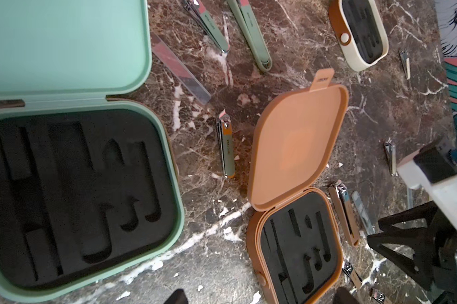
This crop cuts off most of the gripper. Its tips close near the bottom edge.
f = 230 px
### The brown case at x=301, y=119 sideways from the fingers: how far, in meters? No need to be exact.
0.03 meters right.

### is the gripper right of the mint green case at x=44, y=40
Yes.

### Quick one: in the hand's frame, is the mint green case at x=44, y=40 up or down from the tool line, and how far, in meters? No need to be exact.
0.09 meters up.

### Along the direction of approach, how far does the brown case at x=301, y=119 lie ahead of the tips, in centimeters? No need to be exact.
About 12 centimeters.

